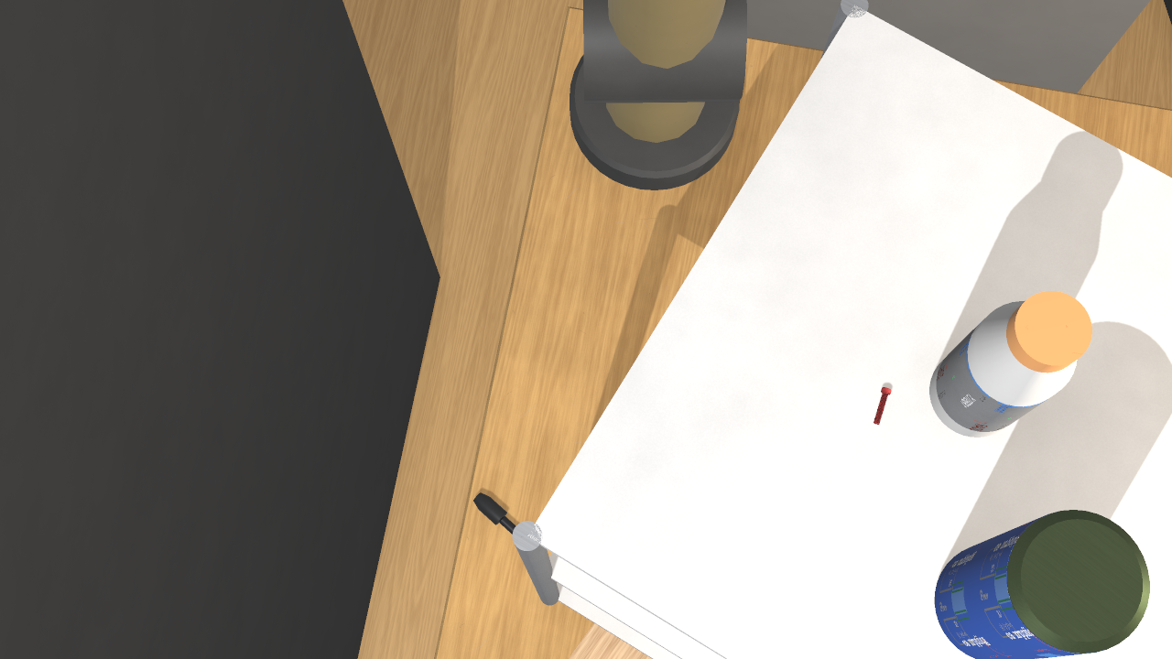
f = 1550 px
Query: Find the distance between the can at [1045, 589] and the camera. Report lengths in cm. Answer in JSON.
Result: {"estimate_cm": 57.1}
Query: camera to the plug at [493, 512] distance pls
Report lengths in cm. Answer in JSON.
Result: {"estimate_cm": 109.2}
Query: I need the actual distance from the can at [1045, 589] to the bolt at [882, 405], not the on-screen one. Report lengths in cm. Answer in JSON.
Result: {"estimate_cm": 16.4}
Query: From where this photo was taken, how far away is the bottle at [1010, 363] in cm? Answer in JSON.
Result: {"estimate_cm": 61.9}
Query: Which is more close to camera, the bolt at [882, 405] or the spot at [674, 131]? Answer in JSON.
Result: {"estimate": "bolt at [882, 405]"}
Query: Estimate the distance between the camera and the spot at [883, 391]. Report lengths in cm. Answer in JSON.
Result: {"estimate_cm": 72.1}
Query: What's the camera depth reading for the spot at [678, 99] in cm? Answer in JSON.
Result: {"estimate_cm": 102.8}
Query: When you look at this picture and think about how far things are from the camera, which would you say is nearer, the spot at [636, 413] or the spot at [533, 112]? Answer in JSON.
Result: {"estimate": "spot at [636, 413]"}
